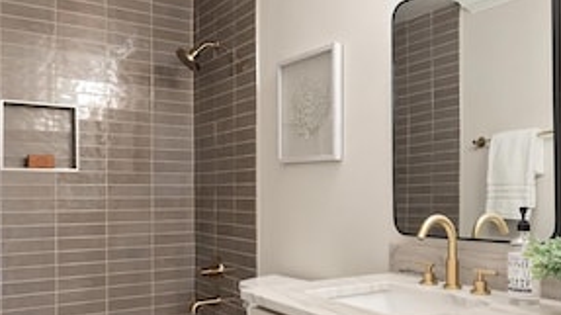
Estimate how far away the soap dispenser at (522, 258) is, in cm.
149.4
